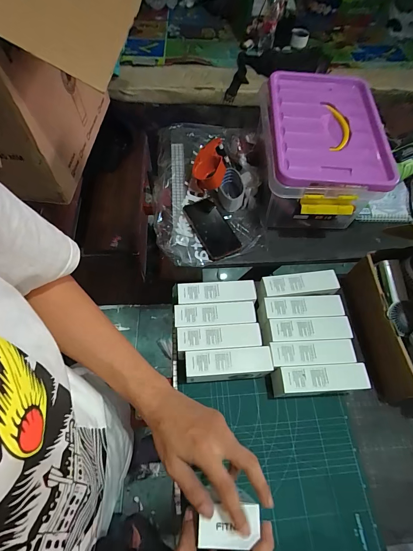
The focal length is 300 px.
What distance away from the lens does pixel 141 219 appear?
3.807 feet

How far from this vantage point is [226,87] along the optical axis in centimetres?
126.9

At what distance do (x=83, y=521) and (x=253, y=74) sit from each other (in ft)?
4.926

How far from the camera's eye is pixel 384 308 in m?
0.521

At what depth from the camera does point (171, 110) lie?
133.2 cm

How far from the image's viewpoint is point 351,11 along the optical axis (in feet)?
4.943

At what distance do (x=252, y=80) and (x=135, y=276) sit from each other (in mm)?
972

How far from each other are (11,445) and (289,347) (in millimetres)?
414

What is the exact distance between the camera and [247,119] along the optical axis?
1332 millimetres

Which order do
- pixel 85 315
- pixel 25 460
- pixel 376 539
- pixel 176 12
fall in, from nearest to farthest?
pixel 25 460 < pixel 85 315 < pixel 376 539 < pixel 176 12

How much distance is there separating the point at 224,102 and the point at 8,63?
0.879 m

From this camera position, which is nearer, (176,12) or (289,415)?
(289,415)

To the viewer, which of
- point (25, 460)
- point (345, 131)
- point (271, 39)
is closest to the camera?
point (25, 460)

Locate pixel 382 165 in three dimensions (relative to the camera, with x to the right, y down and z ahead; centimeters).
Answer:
(34.1, -21.3, 57.6)

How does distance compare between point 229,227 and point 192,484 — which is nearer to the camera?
point 192,484

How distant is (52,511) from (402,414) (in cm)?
56.8

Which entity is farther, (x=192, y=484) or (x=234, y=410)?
(x=234, y=410)

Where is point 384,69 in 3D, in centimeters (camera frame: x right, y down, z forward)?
(84.1, -97.0, 140.1)

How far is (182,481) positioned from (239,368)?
0.190 meters

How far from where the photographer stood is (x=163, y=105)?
4.302 ft

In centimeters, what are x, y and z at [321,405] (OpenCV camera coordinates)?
(20.6, 23.3, 53.2)

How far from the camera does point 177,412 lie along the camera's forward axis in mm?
371

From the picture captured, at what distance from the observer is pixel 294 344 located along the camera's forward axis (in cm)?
51.1
